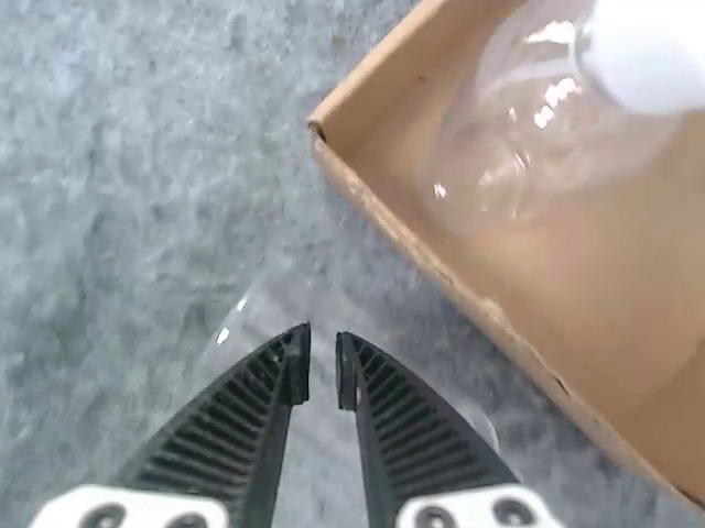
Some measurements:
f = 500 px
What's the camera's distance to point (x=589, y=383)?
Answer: about 18.9 centimetres
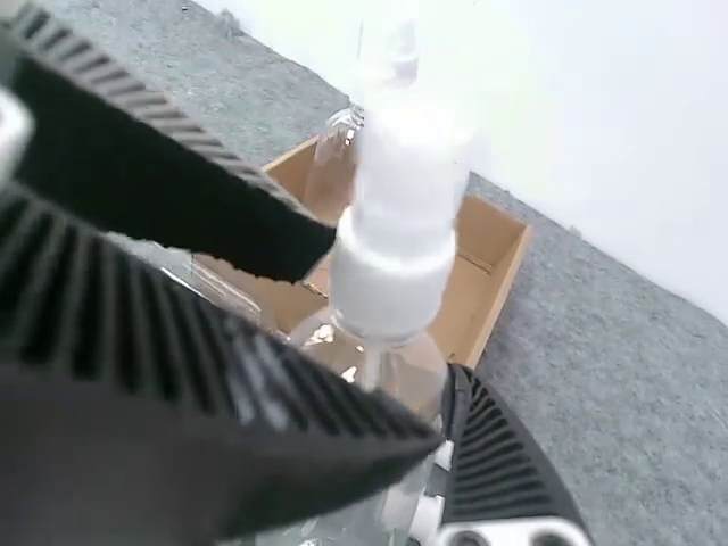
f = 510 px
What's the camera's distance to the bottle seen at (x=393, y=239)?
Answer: about 8.9 centimetres
